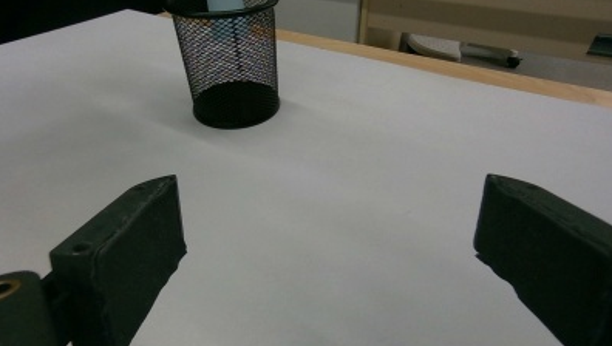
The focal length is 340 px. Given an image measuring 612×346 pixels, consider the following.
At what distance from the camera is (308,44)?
501 millimetres

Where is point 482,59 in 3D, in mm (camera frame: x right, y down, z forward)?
(979, -630, 1858)

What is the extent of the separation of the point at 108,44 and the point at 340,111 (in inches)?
14.51

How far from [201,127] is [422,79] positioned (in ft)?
0.784

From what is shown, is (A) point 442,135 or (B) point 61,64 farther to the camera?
(B) point 61,64

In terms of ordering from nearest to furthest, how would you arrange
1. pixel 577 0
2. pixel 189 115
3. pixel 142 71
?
pixel 189 115
pixel 142 71
pixel 577 0

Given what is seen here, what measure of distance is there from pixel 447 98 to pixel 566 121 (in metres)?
0.101

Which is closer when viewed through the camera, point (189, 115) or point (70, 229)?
point (70, 229)

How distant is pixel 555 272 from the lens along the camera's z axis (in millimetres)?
70

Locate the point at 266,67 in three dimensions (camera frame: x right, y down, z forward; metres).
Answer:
(-0.033, -0.089, 0.279)

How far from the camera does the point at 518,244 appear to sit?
0.262 ft

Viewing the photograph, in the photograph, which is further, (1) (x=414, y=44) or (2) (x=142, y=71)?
(1) (x=414, y=44)

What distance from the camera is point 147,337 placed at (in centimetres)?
15.7

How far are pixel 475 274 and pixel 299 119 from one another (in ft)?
0.613

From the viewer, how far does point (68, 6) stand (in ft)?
2.579

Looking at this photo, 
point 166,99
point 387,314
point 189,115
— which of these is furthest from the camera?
point 166,99

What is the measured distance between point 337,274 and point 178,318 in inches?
3.30

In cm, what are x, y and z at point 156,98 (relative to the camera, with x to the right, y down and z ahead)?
(-15.3, -7.7, 33.9)

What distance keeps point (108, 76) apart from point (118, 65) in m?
0.031

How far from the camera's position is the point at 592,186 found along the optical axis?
23.6 centimetres

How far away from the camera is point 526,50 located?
1.209m

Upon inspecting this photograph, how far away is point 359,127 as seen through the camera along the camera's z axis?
295 millimetres

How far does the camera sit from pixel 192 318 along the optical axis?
164 millimetres
